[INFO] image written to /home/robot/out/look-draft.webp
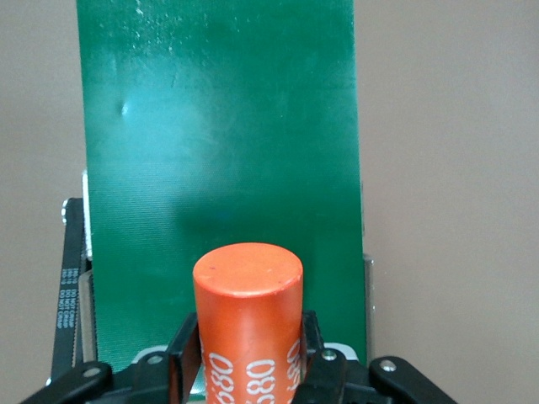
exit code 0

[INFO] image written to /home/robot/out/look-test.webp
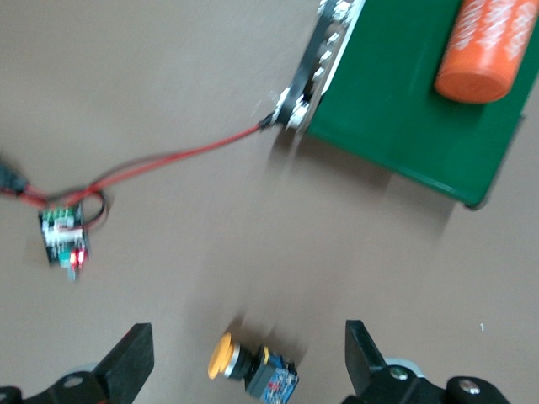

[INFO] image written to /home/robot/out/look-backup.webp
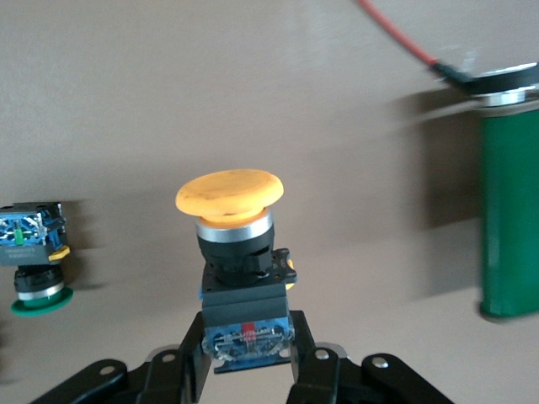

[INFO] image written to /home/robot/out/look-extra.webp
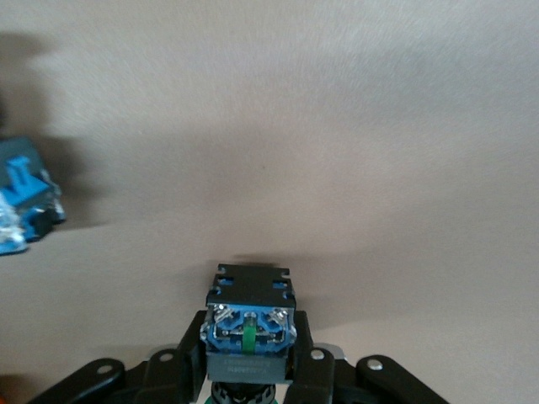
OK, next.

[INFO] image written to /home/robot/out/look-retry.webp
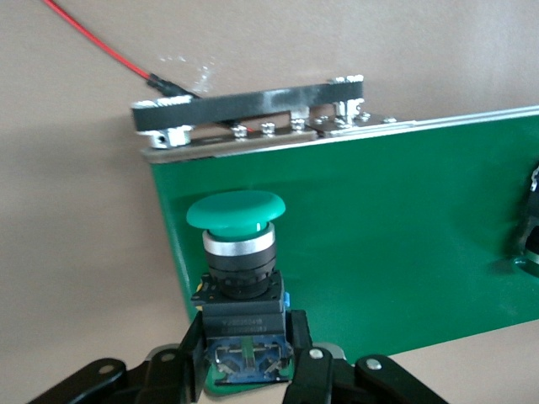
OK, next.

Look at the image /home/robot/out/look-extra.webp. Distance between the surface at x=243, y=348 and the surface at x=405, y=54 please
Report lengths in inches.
5.2 in
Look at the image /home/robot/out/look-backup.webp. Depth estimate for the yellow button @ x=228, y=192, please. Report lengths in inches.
4.4 in
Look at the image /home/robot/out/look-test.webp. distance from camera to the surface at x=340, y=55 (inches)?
9.5 in
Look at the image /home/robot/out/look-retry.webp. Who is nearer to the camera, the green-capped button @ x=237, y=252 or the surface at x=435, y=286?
the green-capped button @ x=237, y=252
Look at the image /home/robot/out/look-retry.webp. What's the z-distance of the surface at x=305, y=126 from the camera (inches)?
6.6 in
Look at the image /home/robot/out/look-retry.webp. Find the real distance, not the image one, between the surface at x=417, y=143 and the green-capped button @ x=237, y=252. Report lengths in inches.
4.4 in
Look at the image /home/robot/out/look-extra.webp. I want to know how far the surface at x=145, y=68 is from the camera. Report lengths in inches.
4.9 in
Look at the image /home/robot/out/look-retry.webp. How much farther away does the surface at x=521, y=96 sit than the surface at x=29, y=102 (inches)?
2.3 in
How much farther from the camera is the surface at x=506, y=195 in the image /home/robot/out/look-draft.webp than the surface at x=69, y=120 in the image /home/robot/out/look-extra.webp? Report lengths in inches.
5.8 in
